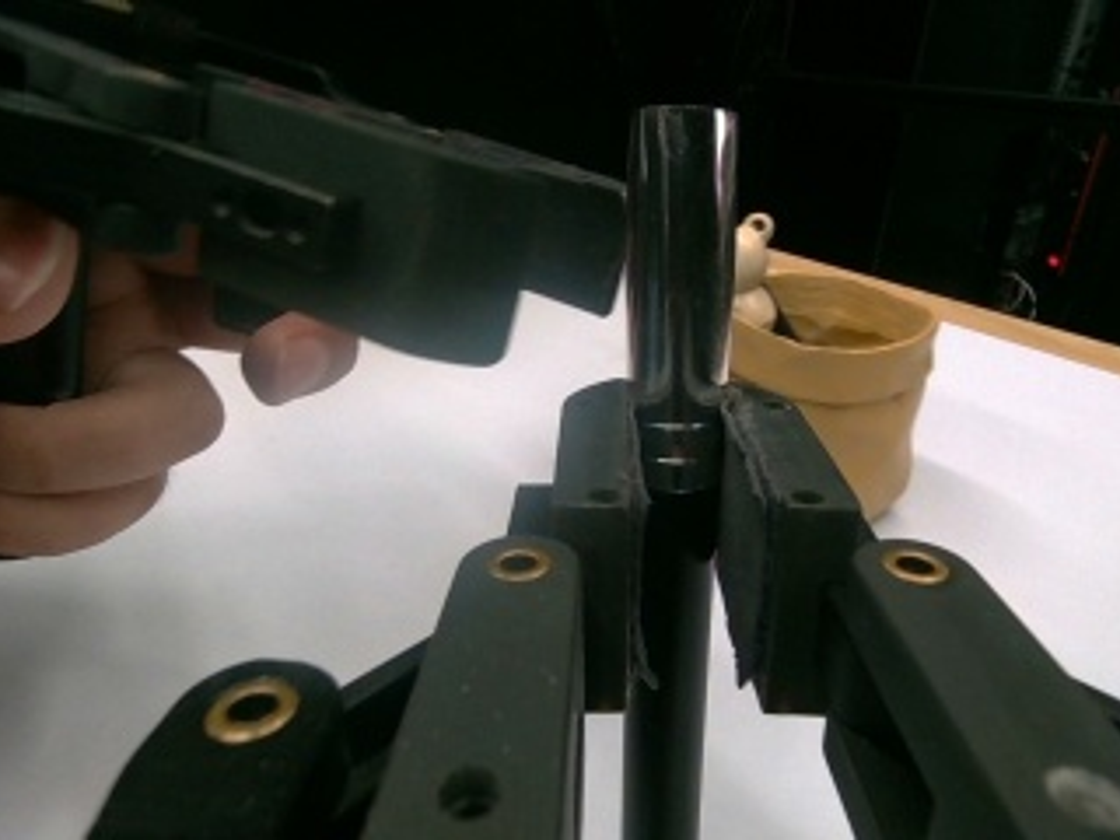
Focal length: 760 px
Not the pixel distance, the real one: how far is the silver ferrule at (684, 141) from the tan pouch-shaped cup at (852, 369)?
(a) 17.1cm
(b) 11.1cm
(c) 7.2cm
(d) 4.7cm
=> (a)
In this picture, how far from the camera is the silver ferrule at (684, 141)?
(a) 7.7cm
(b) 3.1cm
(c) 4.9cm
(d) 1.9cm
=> (a)
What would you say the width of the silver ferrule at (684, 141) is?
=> 1.1cm
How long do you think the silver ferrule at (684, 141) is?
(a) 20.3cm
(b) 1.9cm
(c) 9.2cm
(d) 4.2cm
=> (d)
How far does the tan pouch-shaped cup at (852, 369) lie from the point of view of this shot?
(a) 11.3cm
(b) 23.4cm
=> (b)
